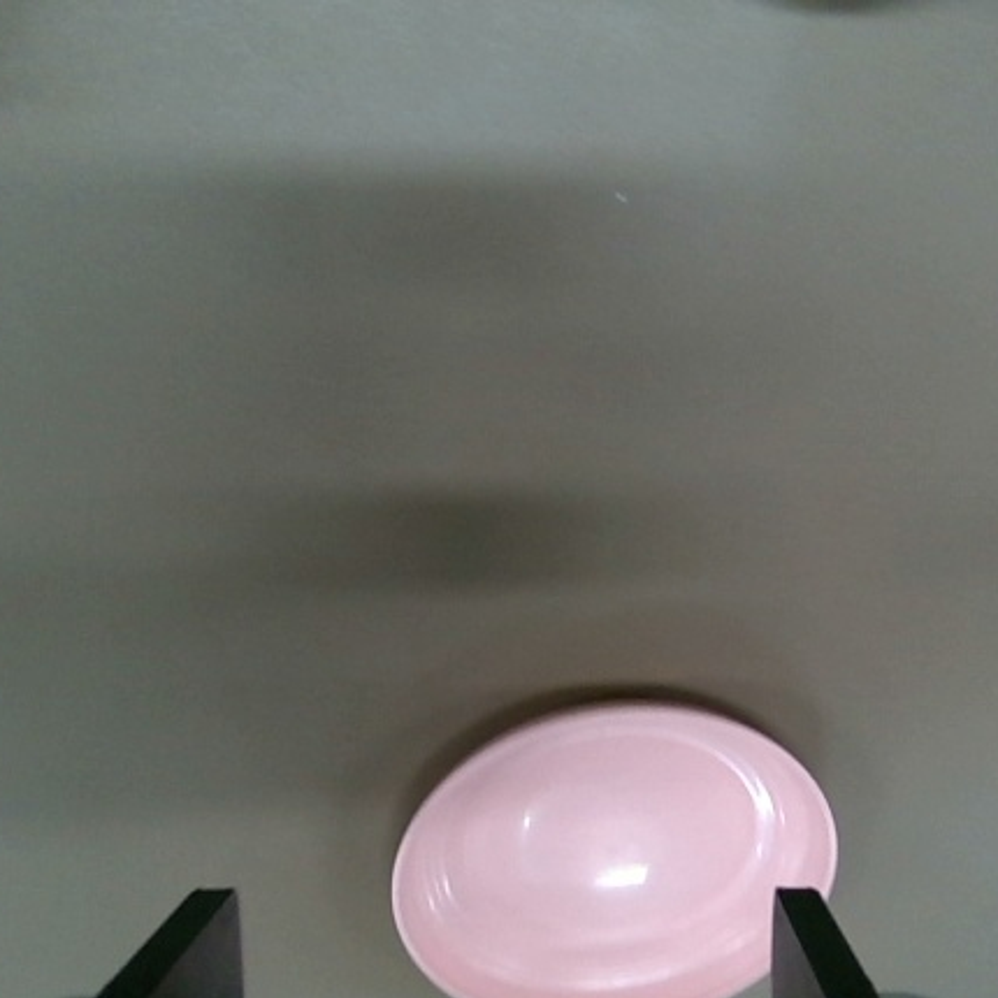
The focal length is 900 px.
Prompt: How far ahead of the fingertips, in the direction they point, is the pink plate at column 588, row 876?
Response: About 9.9 inches along the axis.

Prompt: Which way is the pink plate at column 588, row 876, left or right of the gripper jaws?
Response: Right, judging by the image.

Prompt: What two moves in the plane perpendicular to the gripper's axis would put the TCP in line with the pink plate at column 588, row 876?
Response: Shift 0.8 inches to the right and 4.2 inches down.

